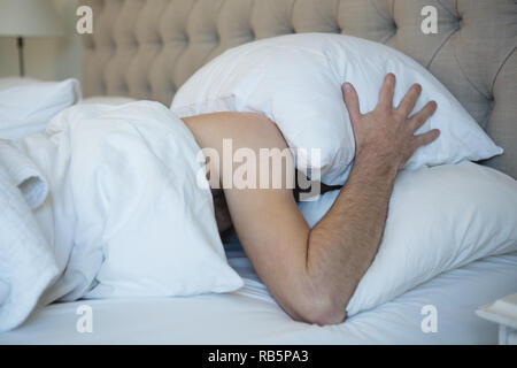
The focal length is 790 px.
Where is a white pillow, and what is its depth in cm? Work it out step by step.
Pixel: (318, 98)
Edges: (197, 73), (500, 148)
Apparent size = sqrt((500 - 197)**2 + (148 - 73)**2) = 312 px
Actual size ~ 60.0 cm
Depth = focal length * actual size / apparent size = 790 * 60.0 / 312 = 151.9 cm
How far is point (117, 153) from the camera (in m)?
1.292
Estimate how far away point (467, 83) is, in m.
1.645
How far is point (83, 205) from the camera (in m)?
1.264
